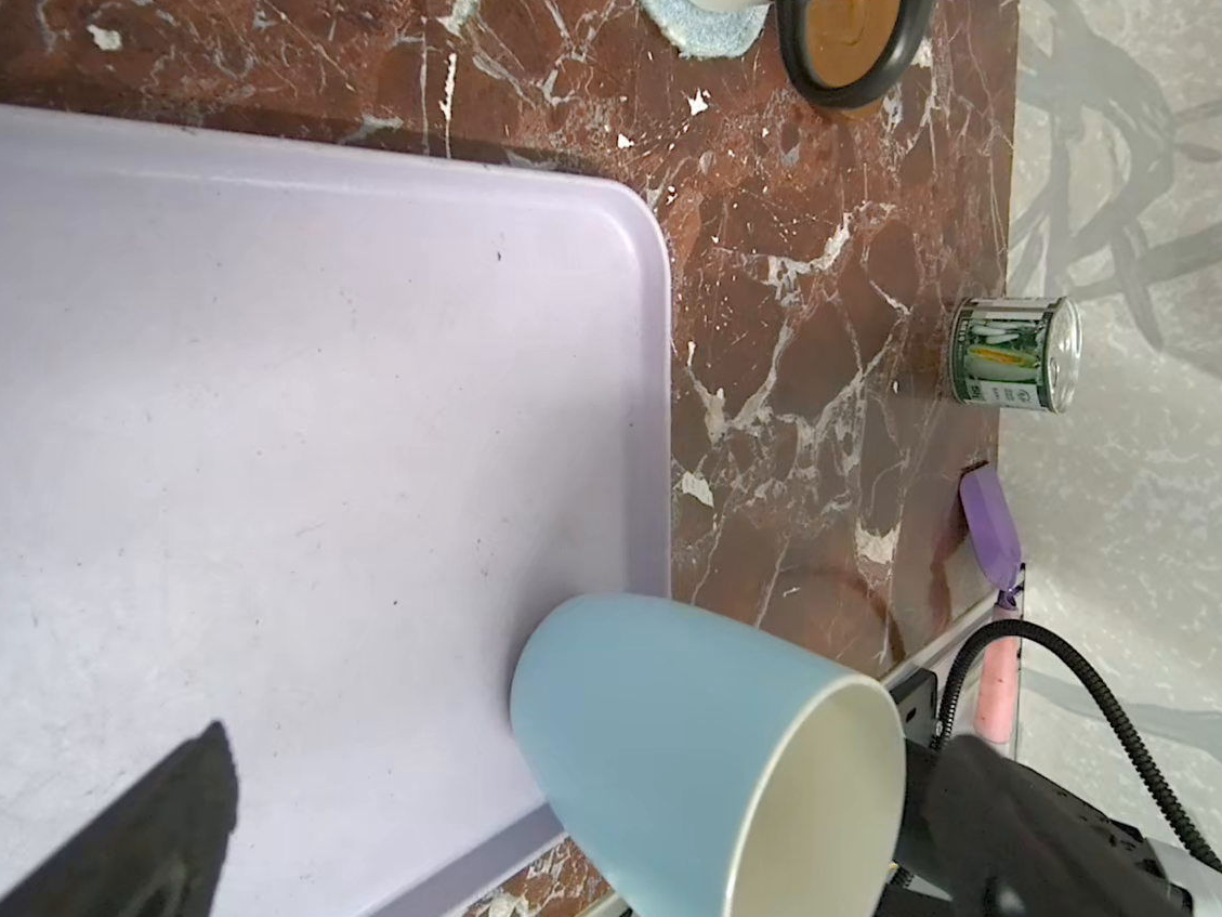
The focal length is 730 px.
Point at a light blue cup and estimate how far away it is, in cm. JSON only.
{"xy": [710, 750], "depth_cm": 18.4}
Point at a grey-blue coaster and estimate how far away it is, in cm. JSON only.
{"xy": [704, 33], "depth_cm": 30.4}
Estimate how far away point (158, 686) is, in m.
0.18
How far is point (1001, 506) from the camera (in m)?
0.57
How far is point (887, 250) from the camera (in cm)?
44.5
